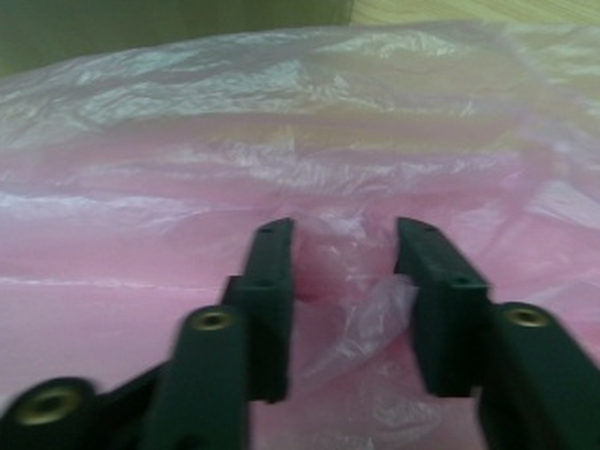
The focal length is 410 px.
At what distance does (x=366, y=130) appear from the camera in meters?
0.143

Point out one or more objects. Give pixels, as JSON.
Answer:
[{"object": "bag", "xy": [195, 141]}]

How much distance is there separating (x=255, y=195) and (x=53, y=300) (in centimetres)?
5.8

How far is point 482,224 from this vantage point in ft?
0.385

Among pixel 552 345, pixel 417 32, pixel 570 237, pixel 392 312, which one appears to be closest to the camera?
pixel 552 345

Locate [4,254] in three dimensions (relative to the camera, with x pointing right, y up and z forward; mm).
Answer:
(-72, -7, 101)

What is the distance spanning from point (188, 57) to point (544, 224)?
0.441 ft

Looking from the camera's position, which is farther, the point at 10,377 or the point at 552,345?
the point at 10,377

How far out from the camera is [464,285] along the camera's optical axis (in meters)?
0.071

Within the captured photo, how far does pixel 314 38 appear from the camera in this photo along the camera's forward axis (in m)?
0.161

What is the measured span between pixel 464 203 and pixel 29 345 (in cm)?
12.0

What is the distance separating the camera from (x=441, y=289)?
0.072 metres

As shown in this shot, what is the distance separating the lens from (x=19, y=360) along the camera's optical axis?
90mm

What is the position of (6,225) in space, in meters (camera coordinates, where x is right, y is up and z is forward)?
(-0.074, 0.000, 0.103)

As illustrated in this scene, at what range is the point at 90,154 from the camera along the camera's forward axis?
0.126m

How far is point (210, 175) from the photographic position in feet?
0.410

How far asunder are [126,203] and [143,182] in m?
0.012

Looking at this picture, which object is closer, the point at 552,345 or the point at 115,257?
the point at 552,345
